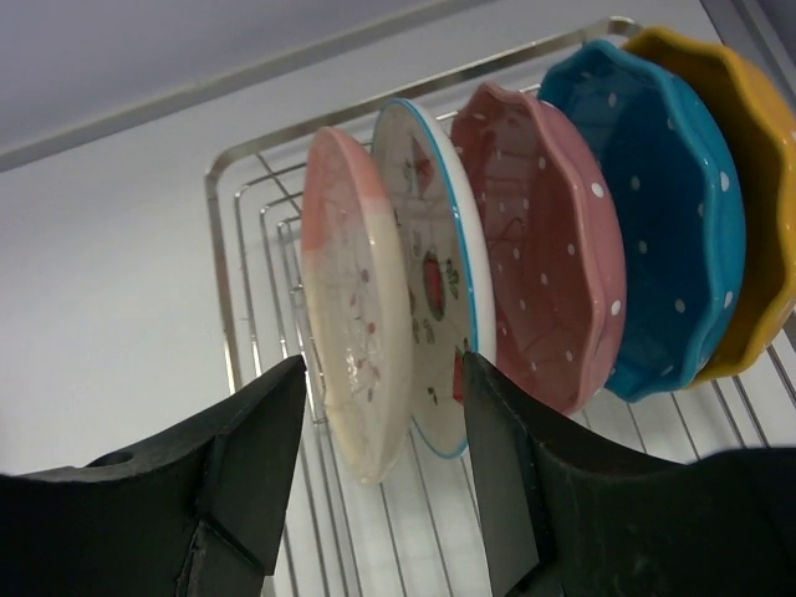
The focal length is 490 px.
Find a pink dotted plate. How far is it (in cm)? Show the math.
Location: (549, 250)
Endpoints: (517, 92), (579, 405)
Span in pixels = √((579 − 517)² + (405 − 92)²) = 319 px
True span ≈ 14.5 cm
Depth = focal length × true span / span in pixels = 490 × 14.5 / 319 = 22.3 cm
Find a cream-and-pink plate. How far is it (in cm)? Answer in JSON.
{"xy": [355, 325], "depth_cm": 26.6}
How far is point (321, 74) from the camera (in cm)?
48.7
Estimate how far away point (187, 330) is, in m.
0.43
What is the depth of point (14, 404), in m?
0.44
